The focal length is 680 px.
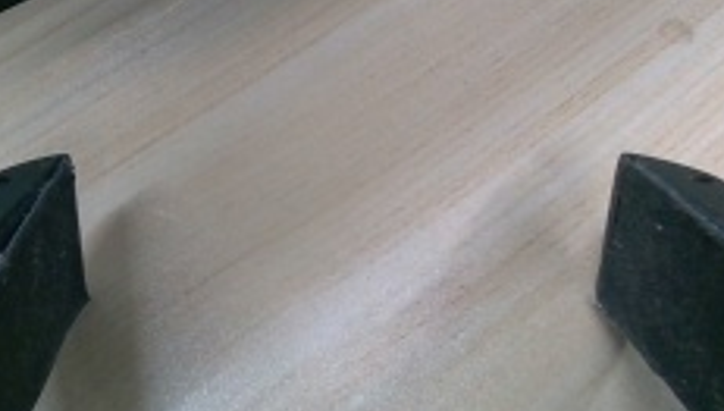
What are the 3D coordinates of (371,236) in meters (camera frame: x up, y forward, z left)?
(-0.005, 0.109, -0.001)

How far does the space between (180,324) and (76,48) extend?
0.180 feet

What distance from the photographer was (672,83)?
128 mm

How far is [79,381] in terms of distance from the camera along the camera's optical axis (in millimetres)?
95

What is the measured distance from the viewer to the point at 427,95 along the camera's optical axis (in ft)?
0.398

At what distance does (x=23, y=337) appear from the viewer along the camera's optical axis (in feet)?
0.235

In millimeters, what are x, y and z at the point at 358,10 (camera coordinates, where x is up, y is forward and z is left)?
(37, 127, 1)

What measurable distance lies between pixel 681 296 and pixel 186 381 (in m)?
0.064

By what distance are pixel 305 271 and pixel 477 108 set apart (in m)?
0.043

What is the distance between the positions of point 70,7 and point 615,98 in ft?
0.331

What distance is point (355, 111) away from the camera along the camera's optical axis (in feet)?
0.388

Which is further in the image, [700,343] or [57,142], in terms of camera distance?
[57,142]

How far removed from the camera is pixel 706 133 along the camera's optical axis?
12.5 cm

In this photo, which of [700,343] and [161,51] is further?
[161,51]

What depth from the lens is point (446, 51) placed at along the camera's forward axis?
0.412 ft

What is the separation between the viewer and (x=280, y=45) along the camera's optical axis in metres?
0.122

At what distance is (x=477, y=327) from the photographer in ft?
0.346

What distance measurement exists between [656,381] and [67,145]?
0.320 feet

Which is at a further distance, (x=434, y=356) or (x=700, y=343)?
(x=434, y=356)

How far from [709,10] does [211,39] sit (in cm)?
9.6

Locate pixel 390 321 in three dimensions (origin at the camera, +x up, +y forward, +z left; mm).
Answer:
(-17, 104, -4)
